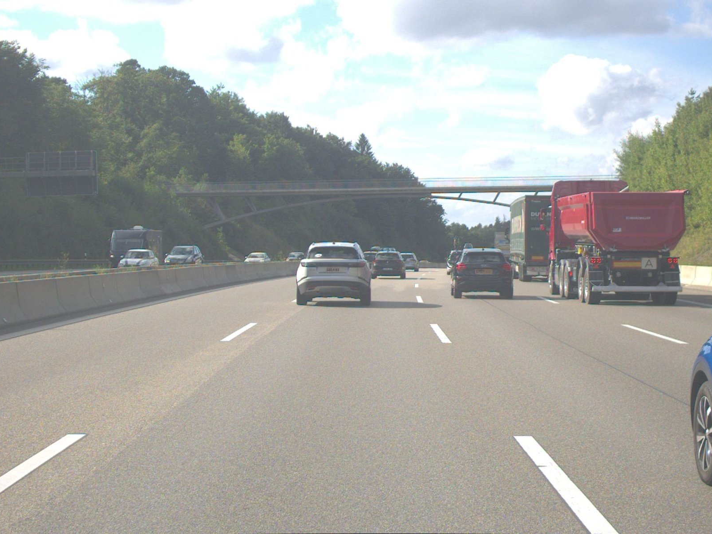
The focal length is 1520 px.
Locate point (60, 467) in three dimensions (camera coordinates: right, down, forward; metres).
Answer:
(-2.01, 1.36, 10.41)

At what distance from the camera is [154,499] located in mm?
9196

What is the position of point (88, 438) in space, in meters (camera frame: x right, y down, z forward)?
(-2.10, 1.34, 11.96)

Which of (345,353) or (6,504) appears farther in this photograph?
(345,353)

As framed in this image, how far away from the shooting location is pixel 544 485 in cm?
982

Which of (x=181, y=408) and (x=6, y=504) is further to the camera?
(x=181, y=408)

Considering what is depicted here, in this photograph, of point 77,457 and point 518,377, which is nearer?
point 77,457

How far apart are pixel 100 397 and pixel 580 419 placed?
479cm

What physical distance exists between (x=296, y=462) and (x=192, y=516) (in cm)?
231

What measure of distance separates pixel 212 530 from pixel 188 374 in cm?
973

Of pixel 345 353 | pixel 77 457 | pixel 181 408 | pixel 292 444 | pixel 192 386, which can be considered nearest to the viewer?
pixel 77 457

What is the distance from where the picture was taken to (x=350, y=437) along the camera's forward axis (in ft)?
40.3

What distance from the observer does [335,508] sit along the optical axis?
8897 mm

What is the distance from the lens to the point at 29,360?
19.8 meters

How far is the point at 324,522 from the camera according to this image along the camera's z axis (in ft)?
28.0

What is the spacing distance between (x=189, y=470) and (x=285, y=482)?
826 millimetres

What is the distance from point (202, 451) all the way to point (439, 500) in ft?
8.75

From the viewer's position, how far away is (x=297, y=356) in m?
20.7

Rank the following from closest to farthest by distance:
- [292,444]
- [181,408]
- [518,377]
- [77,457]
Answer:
[77,457]
[292,444]
[181,408]
[518,377]

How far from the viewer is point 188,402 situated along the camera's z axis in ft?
48.6

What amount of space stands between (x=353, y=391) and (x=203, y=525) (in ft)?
25.0

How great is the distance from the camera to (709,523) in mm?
8465

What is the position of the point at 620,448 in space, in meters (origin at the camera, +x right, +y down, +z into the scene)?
(2.00, 1.37, 11.51)
